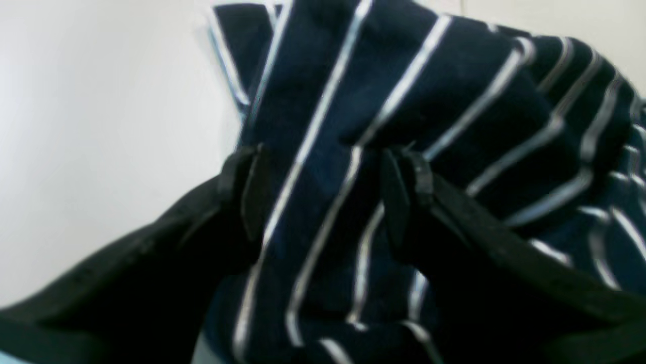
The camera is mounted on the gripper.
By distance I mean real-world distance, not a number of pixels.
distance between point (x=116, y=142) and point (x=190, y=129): 3 cm
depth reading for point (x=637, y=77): 17 cm
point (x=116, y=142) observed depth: 12 cm
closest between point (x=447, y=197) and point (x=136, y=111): point (x=447, y=197)
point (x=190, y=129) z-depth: 13 cm
